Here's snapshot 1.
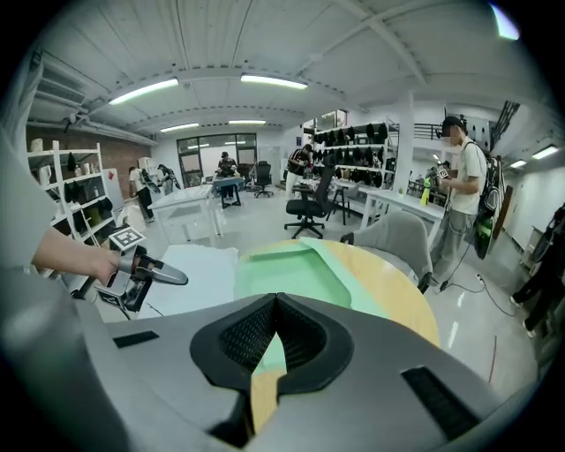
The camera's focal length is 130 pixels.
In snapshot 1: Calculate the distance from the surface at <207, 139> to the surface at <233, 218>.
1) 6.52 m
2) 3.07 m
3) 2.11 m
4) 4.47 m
4)
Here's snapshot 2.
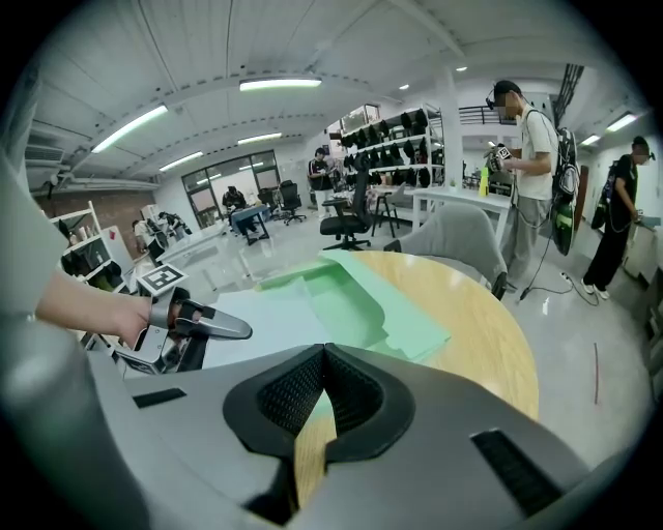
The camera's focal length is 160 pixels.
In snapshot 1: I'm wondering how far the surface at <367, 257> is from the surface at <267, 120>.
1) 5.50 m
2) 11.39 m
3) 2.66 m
1)
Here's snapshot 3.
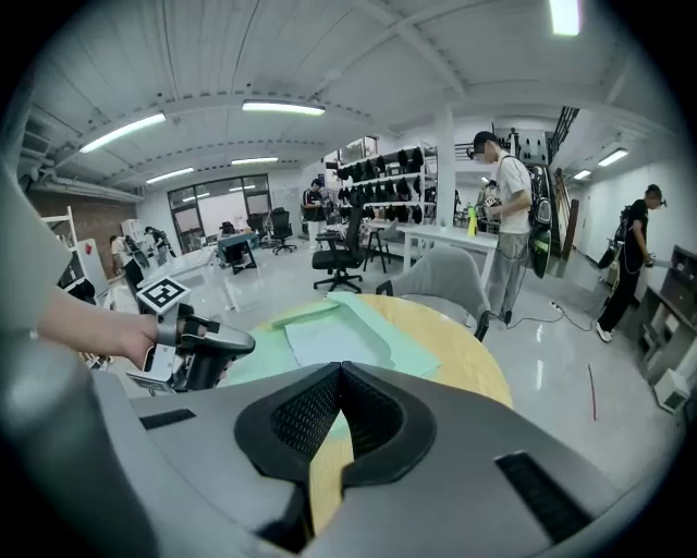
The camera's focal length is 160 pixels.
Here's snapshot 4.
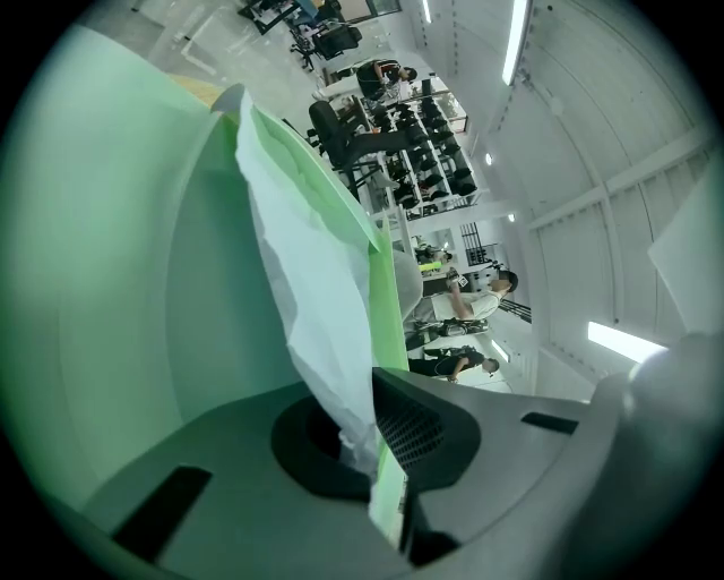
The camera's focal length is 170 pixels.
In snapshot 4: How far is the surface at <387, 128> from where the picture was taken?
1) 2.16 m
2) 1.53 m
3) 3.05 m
1)
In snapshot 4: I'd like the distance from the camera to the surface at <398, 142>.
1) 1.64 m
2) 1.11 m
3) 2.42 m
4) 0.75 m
2)
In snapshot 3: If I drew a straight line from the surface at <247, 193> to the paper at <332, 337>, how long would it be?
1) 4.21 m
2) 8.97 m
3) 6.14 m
3)
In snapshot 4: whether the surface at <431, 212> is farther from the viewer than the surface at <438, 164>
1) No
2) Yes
2)
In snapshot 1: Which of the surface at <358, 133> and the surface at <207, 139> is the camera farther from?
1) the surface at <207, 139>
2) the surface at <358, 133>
1)
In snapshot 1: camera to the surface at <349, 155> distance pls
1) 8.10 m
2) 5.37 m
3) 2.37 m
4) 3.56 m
3)
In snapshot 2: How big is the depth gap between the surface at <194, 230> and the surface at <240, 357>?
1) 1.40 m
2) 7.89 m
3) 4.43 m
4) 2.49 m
3)
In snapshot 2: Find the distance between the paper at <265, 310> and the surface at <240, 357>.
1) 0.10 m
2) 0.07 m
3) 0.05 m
1)
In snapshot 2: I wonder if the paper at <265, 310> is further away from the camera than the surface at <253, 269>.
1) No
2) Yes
1)
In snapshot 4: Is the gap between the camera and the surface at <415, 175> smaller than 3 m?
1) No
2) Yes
2)
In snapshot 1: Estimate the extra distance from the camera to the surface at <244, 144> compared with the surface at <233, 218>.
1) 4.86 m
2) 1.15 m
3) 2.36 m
3)
